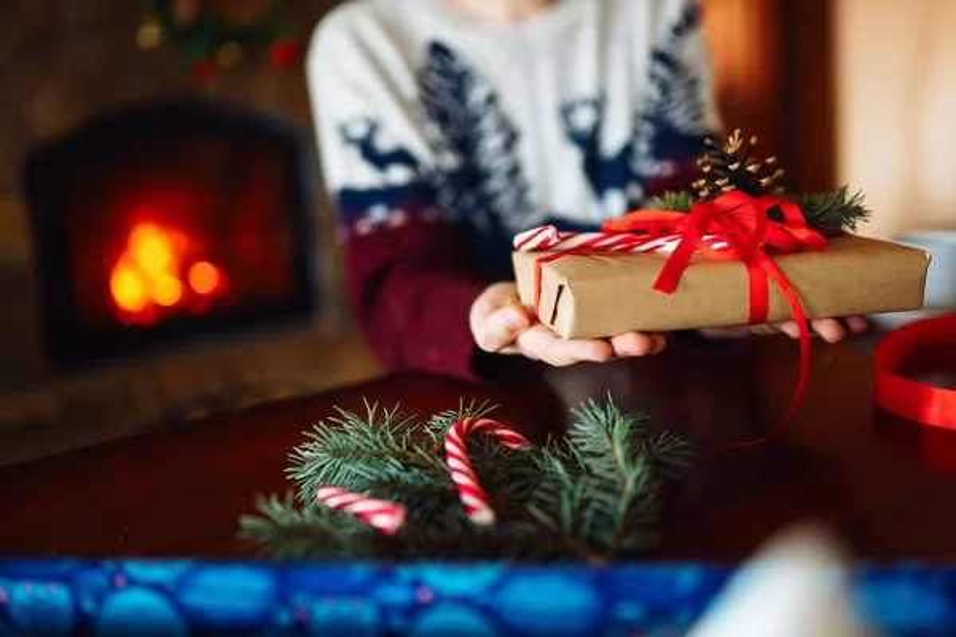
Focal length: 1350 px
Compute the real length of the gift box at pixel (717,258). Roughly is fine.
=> Around 25 cm long.
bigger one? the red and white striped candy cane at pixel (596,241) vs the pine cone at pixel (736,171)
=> Looks like the red and white striped candy cane.
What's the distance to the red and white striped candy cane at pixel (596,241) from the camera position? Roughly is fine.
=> Roughly 88 cm from the viewpoint.
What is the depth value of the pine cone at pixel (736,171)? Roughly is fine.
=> Approximately 86 cm.
